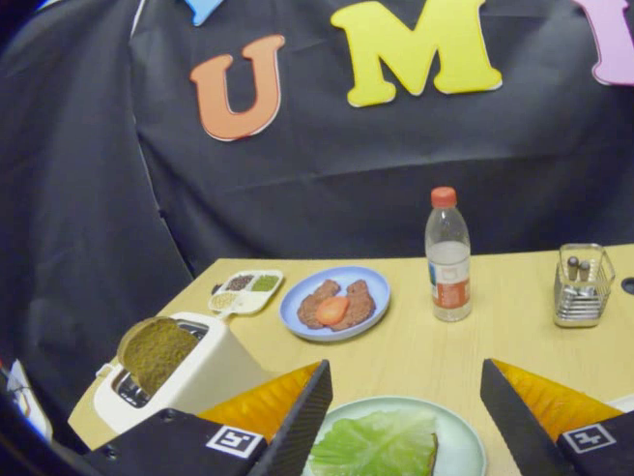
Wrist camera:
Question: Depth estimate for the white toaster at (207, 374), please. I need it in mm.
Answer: ~279 mm

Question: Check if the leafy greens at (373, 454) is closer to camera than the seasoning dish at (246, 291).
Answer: yes

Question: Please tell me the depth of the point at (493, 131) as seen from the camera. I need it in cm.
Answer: ~56.3 cm

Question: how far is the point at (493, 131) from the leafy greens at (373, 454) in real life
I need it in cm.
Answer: ~70.8 cm

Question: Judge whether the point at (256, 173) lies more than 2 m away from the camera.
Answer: no

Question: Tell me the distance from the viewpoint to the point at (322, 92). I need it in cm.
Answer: ~69.7 cm

